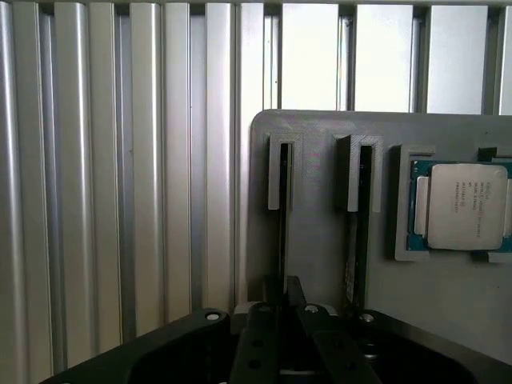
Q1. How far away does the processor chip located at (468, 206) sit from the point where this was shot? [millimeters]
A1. 150 millimeters

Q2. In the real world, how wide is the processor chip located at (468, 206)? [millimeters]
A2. 37 millimeters

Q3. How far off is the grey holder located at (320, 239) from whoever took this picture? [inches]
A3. 6.5 inches

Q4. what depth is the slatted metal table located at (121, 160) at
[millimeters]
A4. 173 millimeters

